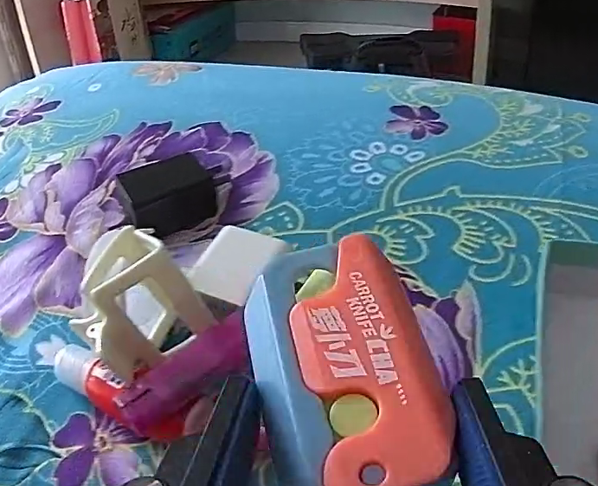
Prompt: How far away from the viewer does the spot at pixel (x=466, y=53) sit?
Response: 129.8 cm

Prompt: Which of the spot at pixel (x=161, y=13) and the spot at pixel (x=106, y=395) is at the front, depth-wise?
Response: the spot at pixel (x=106, y=395)

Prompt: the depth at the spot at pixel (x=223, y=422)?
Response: 9.7 cm

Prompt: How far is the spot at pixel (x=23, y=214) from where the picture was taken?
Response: 32.4 cm

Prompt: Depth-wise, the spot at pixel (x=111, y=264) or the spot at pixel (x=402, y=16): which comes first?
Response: the spot at pixel (x=111, y=264)

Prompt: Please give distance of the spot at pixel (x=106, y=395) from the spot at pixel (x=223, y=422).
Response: 11.6 cm

